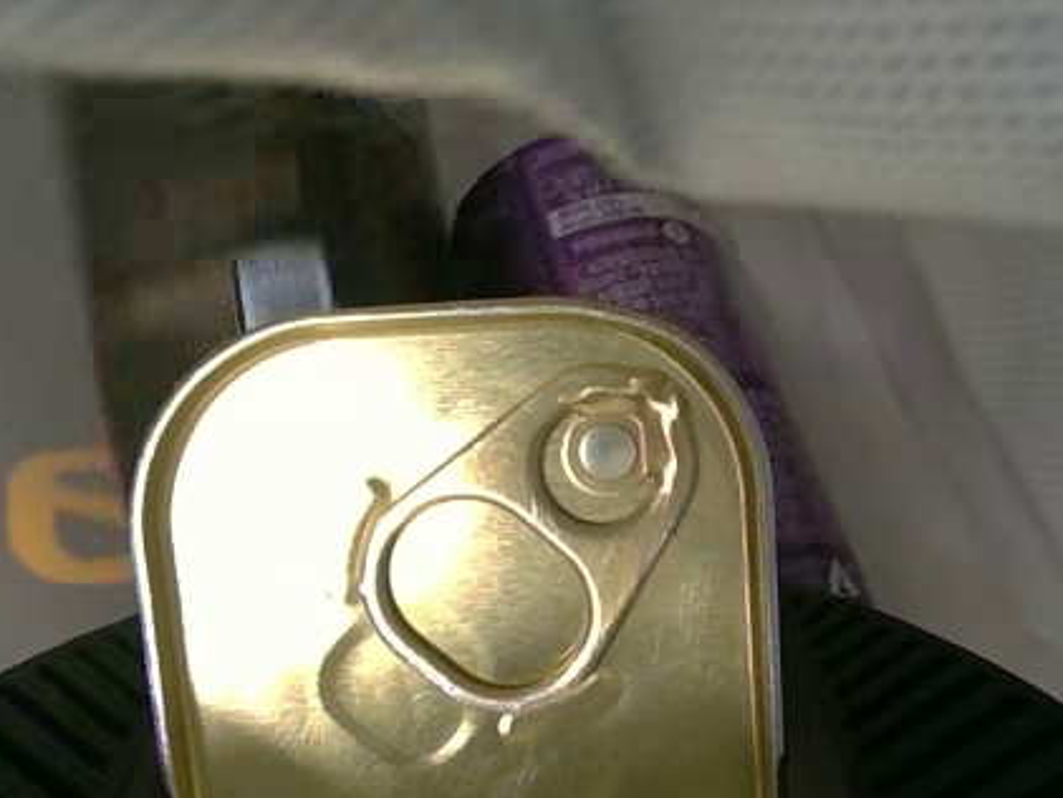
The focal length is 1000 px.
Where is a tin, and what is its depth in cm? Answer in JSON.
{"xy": [491, 774], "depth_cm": 8.7}
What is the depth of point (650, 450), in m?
0.085
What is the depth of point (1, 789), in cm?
8.0
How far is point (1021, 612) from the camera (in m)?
0.200
